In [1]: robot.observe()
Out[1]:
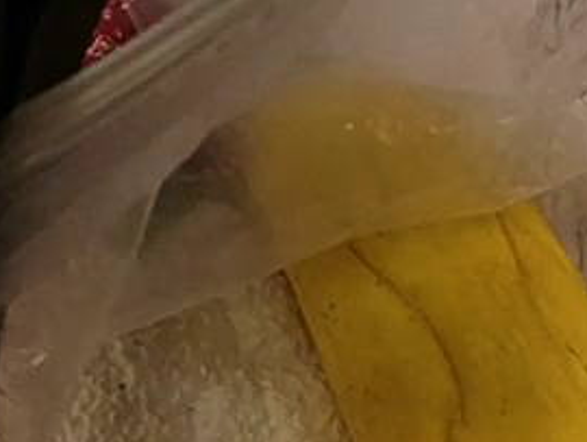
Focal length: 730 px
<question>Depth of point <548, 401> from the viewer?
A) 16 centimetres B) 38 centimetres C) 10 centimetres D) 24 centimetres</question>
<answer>C)</answer>
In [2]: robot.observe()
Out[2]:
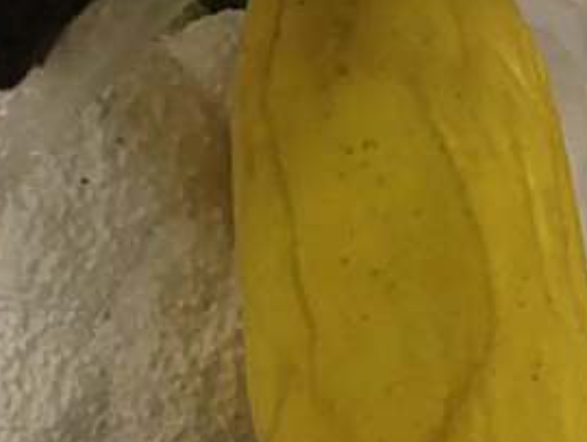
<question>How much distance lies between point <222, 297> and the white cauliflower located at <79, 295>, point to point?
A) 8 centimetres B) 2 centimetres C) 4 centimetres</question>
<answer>B)</answer>
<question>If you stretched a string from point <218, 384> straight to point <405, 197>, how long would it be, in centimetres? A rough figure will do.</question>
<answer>5 centimetres</answer>
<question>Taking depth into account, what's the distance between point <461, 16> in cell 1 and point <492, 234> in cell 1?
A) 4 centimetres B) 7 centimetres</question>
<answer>B)</answer>
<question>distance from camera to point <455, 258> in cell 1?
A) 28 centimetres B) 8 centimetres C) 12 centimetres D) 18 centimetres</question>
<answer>C)</answer>
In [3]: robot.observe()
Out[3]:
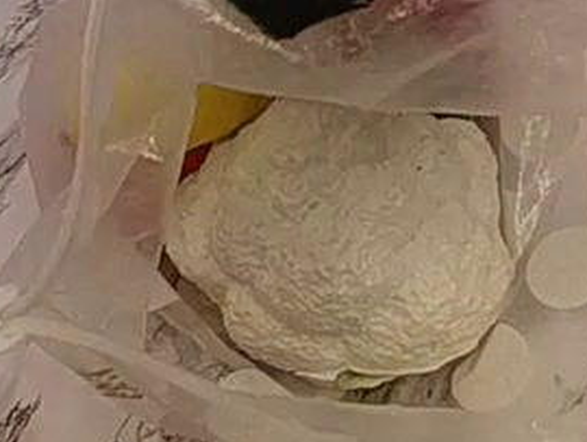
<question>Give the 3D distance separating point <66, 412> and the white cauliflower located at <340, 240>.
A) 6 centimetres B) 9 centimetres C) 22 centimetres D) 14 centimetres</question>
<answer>D)</answer>
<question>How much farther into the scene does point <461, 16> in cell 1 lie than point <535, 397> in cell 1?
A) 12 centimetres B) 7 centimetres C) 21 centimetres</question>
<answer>B)</answer>
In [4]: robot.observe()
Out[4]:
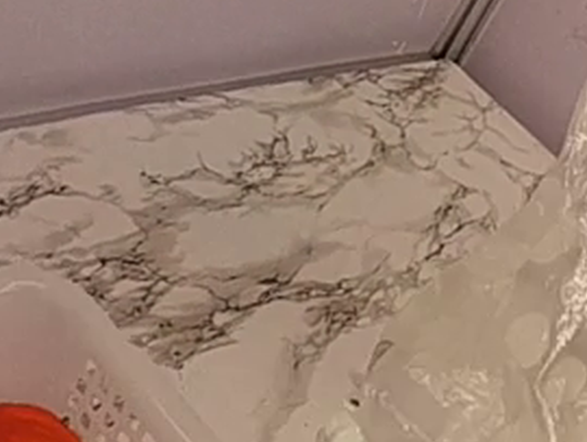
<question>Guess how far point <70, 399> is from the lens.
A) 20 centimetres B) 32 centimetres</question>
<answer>B)</answer>
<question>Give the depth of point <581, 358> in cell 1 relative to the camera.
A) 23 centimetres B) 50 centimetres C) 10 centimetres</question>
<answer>C)</answer>
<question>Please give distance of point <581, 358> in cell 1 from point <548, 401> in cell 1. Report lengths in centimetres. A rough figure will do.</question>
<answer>1 centimetre</answer>
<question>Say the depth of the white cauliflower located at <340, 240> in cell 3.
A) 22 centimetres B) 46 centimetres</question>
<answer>A)</answer>
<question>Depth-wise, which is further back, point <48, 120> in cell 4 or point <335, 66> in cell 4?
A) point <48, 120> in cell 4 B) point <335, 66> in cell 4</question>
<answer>B)</answer>
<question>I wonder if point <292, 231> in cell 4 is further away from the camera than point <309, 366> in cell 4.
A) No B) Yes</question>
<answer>B)</answer>
